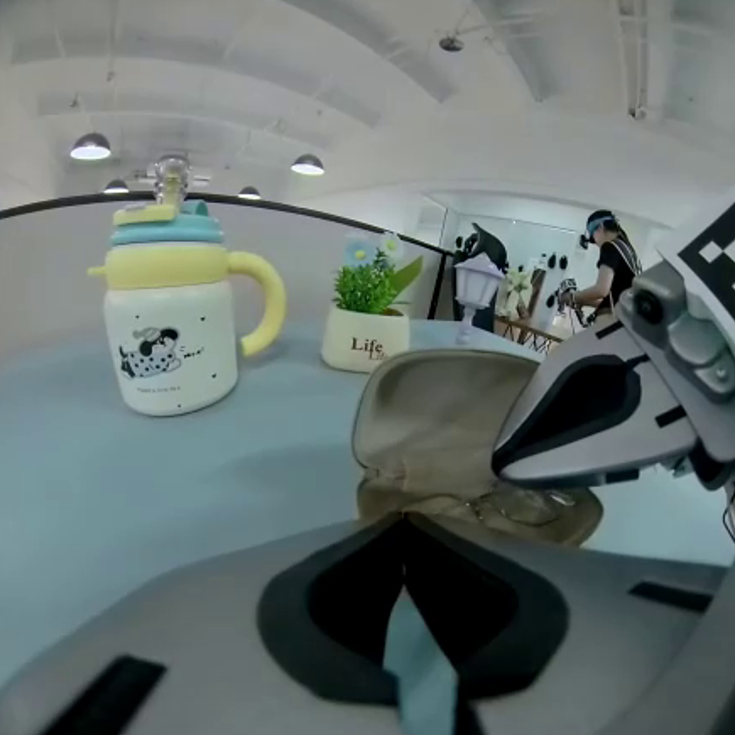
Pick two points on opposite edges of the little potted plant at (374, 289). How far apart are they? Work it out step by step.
Real size ≈ 16.3 cm
Opposite edges: (361, 370), (383, 237)
Size in pixels = √((383 − 361)² + (370 − 237)²) = 135 px
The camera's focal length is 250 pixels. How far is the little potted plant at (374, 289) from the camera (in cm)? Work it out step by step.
Depth = focal length × real size ÷ size in pixels = 250 × 16.3 ÷ 135 = 30.2 cm
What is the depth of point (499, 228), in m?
3.862
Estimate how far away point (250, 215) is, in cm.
45.0
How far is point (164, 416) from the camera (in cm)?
17.4
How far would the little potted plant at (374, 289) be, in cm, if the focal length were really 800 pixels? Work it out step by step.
Depth = focal length × real size ÷ size in pixels = 800 × 16.3 ÷ 135 = 96.6 cm
